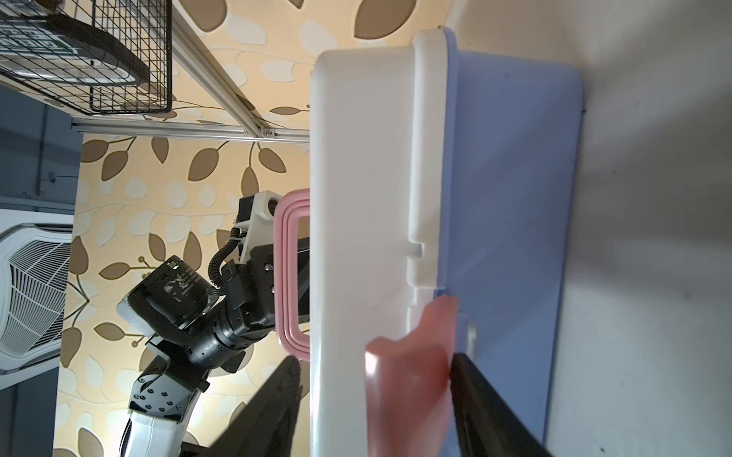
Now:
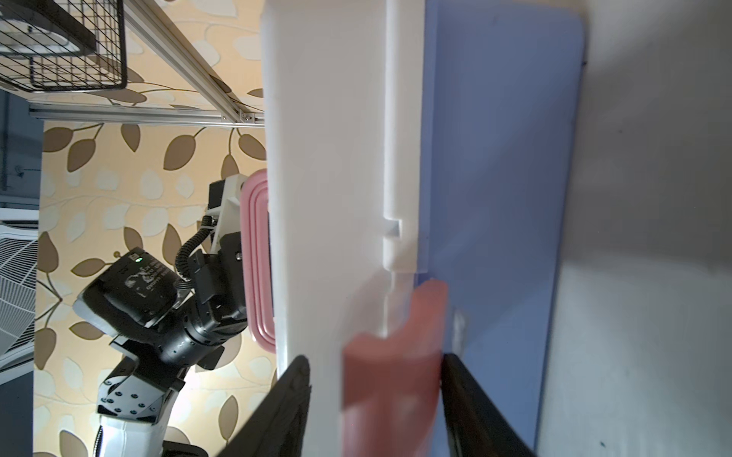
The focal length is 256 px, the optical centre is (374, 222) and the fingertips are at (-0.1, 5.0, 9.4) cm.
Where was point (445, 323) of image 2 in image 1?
[457, 332]
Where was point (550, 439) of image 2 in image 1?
[556, 444]
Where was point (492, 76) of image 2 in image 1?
[503, 123]
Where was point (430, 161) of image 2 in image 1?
[449, 195]
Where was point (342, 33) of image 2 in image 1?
[380, 90]
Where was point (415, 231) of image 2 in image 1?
[436, 253]
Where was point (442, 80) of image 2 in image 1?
[460, 127]
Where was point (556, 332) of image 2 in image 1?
[561, 346]
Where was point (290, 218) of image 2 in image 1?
[329, 240]
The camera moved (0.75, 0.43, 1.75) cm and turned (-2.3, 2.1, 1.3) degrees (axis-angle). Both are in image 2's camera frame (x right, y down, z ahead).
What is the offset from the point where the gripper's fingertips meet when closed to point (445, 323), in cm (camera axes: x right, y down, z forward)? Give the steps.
Same point in image 1: (457, 332)
Lens distortion: small
Corrected for the turn = (457, 332) rotated by (2.3, -2.1, -1.3) degrees = (448, 317)
Parallax in y = 317 - 323 = -6 px, too small to triangulate
Depth by eye ≈ 9.2 cm
Right of the camera ≈ 2.6 cm
Down from the camera ≈ 3.4 cm
Offset = (right, down, depth) - fingertips = (2.6, 3.4, 9.2) - (-0.1, 5.0, 9.4) = (2.7, -1.6, -0.2) cm
Between the fingers? maybe
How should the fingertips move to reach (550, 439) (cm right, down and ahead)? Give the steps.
Same point in image 1: (556, 444)
Lens distortion: small
Corrected for the turn = (556, 444) rotated by (2.3, -2.1, -1.3) degrees = (541, 418)
Parallax in y = 418 - 439 = -21 px
Pixels from centre = 418 - 222 = 196 px
Depth = (focal length × move down - pixels from centre × move ahead) / parallax = (256 × 0.43 - 196 × 1.75) / (-21) = (110.08 - 343) / (-21) = -232.92 / (-21) = 11.1 cm
Right of the camera ≈ 7.7 cm
Down from the camera ≈ 8.9 cm
Offset = (right, down, depth) - fingertips = (7.7, 8.9, 11.1) - (-0.1, 5.0, 9.4) = (7.8, 3.9, 1.7) cm
Between the fingers? no
